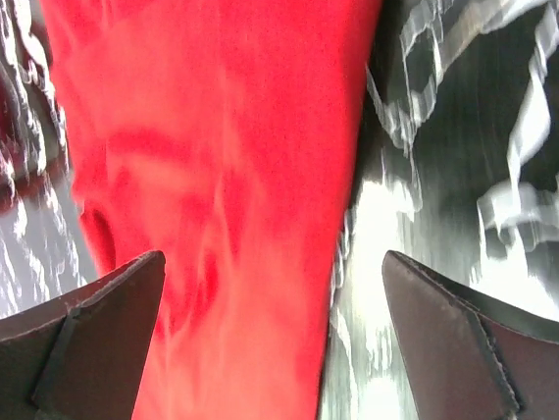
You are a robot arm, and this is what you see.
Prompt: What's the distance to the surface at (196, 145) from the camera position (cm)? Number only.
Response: 23.2

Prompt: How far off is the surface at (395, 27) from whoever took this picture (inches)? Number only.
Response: 5.9

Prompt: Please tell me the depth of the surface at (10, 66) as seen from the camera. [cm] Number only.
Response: 33.6

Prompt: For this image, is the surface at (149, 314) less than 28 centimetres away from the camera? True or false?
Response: True.

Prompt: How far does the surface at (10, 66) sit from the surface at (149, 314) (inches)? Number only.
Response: 12.8

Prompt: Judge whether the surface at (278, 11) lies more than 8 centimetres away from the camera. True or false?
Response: True.

